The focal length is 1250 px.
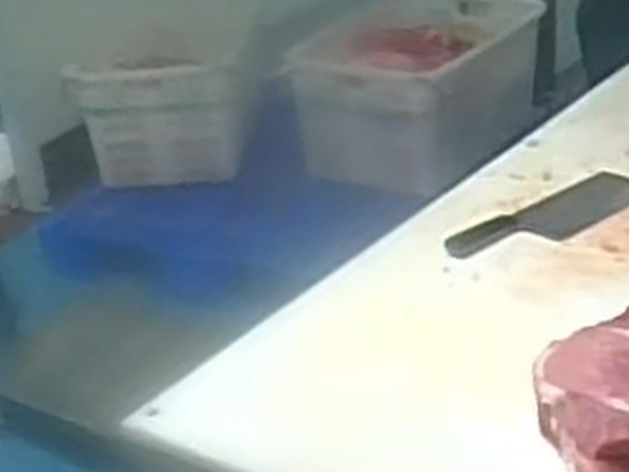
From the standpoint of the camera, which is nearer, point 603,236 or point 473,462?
point 473,462

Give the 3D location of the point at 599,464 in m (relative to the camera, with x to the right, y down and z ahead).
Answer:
(0.265, 0.212, 1.159)

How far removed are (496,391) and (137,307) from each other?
176.3 cm

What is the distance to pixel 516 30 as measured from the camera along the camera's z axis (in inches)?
114.17

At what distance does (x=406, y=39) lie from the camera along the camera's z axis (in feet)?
9.654

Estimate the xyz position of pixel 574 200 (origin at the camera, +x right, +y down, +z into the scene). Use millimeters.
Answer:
(344, -46, 1671)

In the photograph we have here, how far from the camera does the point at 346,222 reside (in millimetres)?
2941

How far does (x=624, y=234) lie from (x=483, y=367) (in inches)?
14.56

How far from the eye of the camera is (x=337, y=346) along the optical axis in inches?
54.38

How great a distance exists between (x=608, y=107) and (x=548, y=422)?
2.571 feet

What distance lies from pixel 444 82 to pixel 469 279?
135.9cm

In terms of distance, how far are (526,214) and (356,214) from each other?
131.9 cm

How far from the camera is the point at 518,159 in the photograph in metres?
1.781

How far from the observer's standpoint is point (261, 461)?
127.0 cm

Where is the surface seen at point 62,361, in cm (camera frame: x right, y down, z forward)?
(-58.6, 29.1, 287.4)

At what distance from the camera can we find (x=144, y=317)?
2.914 meters

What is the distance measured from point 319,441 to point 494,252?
1.412ft

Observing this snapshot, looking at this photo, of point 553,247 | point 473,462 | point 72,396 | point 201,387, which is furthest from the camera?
point 72,396

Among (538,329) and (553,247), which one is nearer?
(538,329)

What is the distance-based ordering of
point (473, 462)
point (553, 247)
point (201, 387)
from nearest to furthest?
1. point (473, 462)
2. point (201, 387)
3. point (553, 247)

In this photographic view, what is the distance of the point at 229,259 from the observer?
117.42 inches

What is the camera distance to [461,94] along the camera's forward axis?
287.5 cm

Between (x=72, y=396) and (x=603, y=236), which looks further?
(x=72, y=396)
